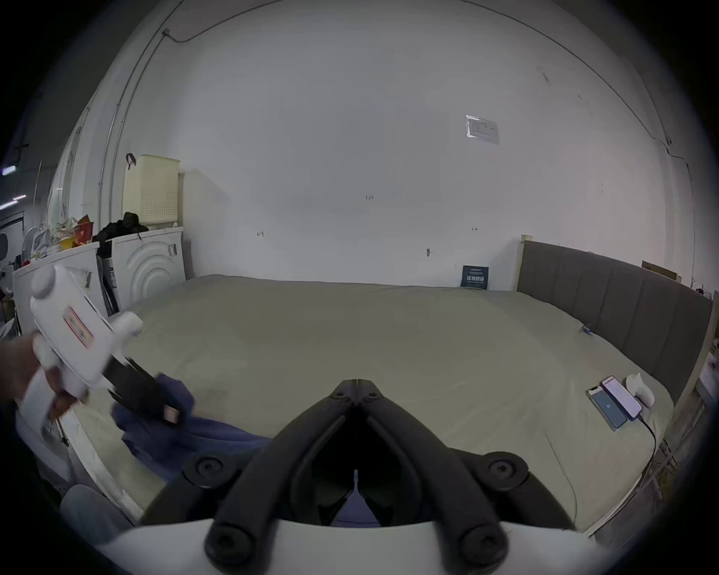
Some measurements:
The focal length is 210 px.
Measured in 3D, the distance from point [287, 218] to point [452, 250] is 952 mm.
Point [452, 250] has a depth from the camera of 1116 mm.
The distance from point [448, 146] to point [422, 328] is 1017 mm.
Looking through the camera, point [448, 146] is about 952 mm away.
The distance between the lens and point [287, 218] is 1119 mm.
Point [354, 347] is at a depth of 518 mm.
